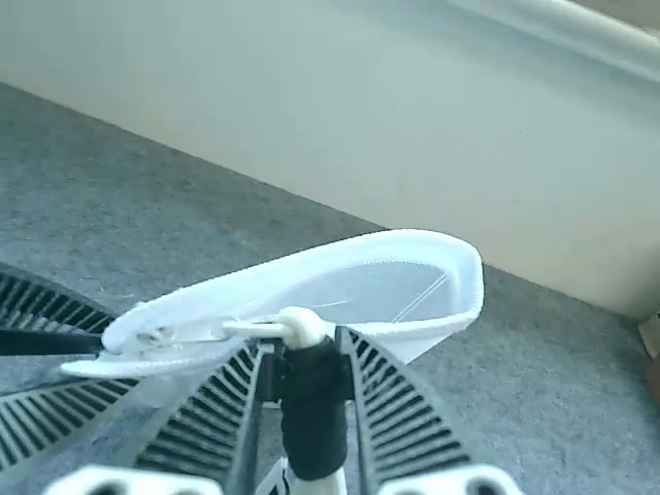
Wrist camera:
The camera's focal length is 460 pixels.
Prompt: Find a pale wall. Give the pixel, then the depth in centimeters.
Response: (309, 102), 48 cm

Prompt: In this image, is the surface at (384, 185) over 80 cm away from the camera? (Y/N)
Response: N

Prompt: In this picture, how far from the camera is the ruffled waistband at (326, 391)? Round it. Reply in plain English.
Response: This photo doesn't show any ruffled waistband.

